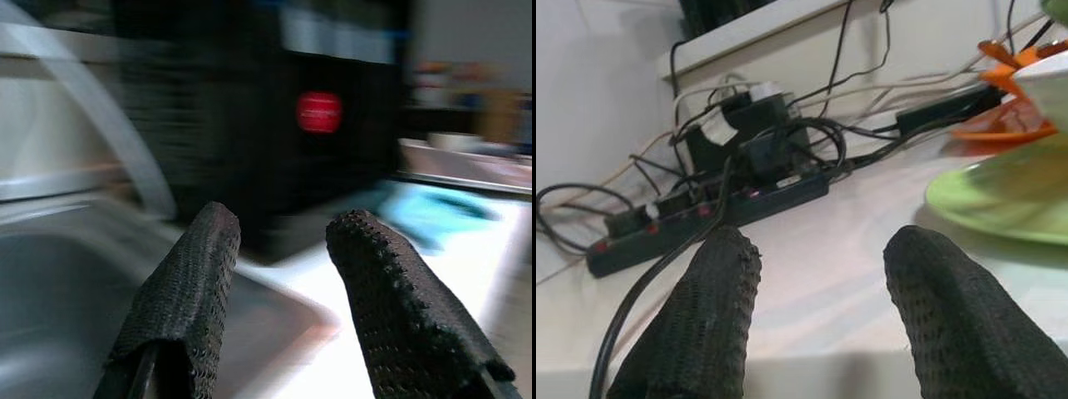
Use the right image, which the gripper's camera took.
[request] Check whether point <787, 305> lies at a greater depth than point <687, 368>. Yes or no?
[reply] yes
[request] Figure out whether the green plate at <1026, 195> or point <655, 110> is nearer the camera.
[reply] the green plate at <1026, 195>
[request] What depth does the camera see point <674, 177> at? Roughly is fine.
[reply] 73 cm
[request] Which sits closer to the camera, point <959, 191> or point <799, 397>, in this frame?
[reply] point <799, 397>
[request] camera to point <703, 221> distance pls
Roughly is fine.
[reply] 44 cm
